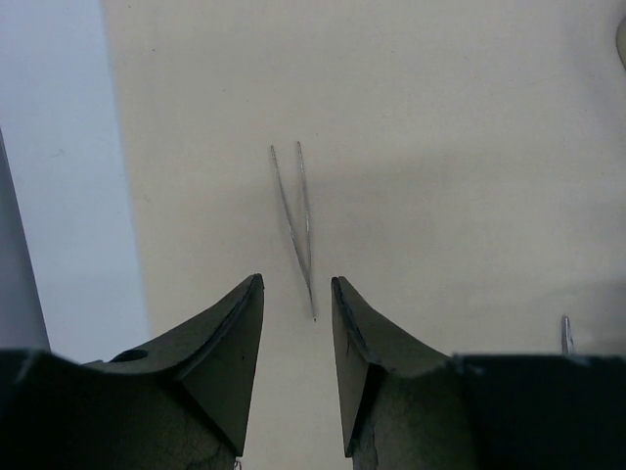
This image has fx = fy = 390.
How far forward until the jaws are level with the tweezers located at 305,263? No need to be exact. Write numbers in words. Ten centimetres.
